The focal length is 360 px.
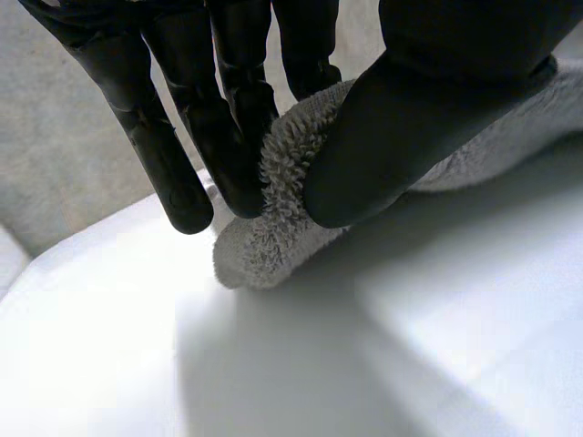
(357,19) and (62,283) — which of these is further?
(357,19)

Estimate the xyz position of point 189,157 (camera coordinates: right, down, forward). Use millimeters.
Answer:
(-170, -107, 592)

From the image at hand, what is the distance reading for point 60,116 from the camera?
0.514 meters

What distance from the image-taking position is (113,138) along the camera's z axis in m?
0.544

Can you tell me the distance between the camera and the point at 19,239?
1.768 ft

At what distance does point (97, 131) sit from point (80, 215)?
0.441 ft

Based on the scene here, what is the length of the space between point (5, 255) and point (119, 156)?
206mm

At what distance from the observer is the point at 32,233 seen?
0.544m

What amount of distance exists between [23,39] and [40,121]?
105 mm

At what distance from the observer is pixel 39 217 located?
542 mm

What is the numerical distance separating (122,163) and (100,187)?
0.051 meters

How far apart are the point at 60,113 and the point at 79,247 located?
199 mm

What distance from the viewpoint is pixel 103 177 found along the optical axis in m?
0.556

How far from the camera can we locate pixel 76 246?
498mm

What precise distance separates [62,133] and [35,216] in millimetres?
135

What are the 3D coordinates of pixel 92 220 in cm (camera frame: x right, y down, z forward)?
(-31.9, -0.1, 56.8)

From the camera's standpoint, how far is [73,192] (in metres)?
0.548

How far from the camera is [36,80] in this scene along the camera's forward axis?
49.2cm

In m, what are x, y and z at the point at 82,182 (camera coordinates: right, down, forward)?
(-0.324, -0.060, 0.548)
